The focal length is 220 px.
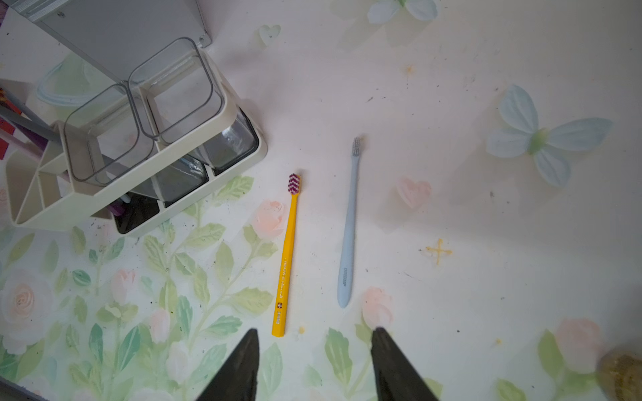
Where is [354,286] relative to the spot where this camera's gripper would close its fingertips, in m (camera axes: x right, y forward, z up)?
(0.044, 0.162, -0.032)

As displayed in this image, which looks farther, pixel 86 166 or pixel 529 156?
pixel 529 156

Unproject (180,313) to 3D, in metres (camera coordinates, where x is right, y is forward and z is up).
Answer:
(-0.173, 0.288, -0.124)

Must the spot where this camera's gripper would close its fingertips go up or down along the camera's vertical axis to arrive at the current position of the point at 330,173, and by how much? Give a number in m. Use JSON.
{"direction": "up", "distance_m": 0.092}

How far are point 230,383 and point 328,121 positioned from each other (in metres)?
0.28

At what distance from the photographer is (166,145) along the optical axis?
8.37 inches

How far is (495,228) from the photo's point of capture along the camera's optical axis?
242 mm

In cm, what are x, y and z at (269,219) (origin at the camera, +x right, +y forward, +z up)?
(-5.8, 28.8, -1.2)

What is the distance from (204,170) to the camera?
291mm

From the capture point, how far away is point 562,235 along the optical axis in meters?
0.23

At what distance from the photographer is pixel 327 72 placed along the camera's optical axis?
1.010 ft

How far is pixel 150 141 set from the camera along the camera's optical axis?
212 mm

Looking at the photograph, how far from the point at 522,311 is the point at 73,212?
45.2 cm

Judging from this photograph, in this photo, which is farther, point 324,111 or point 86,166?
point 324,111

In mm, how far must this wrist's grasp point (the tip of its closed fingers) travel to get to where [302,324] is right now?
181

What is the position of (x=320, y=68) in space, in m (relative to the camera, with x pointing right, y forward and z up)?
(0.008, 0.311, 0.182)

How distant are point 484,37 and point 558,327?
12.32 inches

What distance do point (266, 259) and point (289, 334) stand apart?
0.278ft

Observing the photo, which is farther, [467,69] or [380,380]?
[467,69]

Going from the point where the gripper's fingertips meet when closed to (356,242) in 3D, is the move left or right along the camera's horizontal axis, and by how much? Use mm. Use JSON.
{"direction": "right", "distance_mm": 49}

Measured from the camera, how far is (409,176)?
10.49 inches

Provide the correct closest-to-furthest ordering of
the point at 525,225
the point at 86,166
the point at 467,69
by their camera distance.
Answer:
the point at 86,166, the point at 525,225, the point at 467,69

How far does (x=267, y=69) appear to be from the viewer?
325 mm

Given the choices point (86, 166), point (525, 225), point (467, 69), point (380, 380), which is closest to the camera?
point (380, 380)

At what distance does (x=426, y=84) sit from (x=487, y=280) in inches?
8.83

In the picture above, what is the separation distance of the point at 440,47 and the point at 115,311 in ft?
1.76

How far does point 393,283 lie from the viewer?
25.1cm
